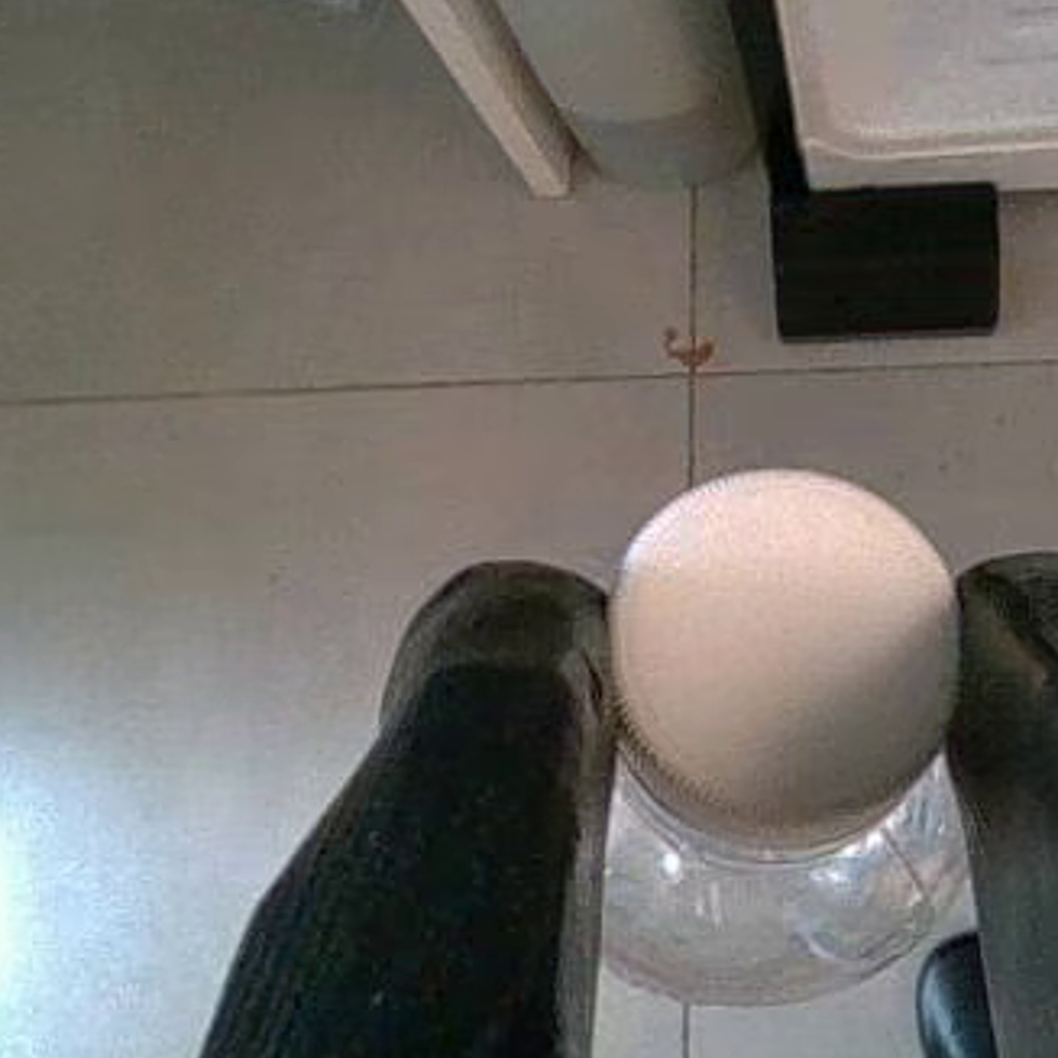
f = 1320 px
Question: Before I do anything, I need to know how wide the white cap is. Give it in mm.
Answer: 24 mm

